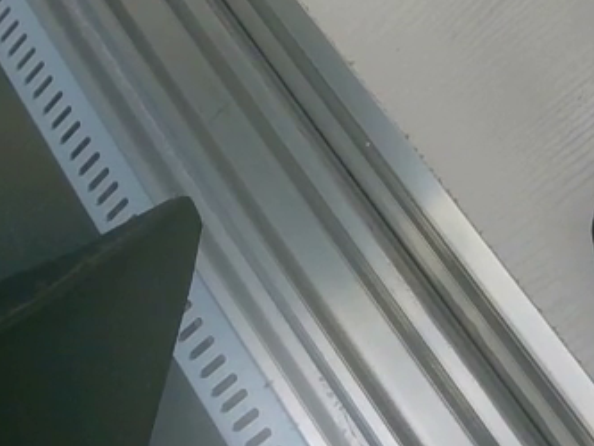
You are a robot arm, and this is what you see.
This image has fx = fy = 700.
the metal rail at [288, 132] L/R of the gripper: Left
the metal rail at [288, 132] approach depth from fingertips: 13.8 centimeters
